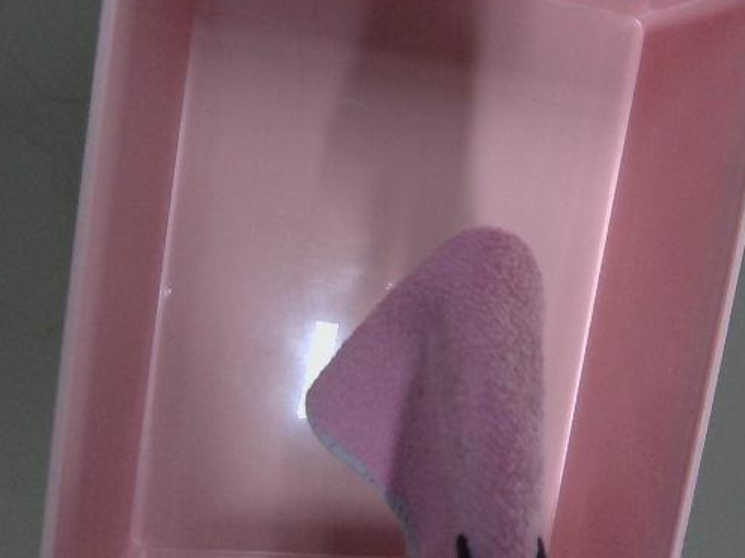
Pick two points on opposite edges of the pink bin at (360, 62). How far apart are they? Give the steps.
True size ~ 24.5 cm
Opposite edges: (81, 189), (736, 267)
Size in pixels = sqrt((736 - 81)**2 + (267 - 189)**2) = 660 px
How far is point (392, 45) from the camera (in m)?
0.342
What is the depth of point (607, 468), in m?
0.351
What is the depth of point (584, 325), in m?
0.380
